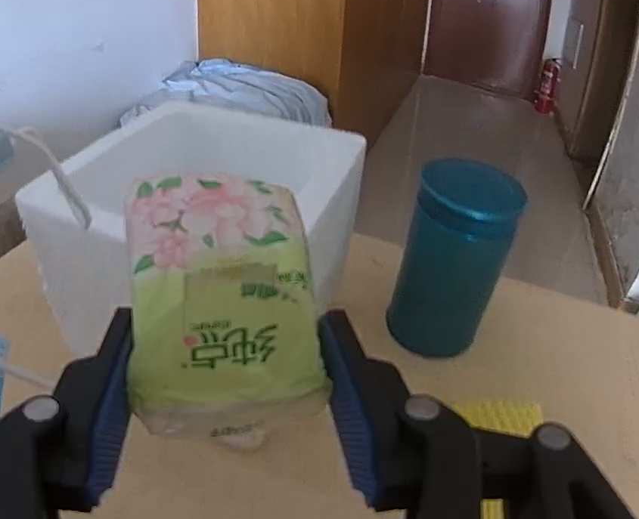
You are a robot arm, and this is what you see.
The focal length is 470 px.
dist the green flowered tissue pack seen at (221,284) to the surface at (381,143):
252.0 centimeters
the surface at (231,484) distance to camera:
27.9 centimeters
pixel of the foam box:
(81,269)
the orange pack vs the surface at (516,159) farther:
no orange pack in this image
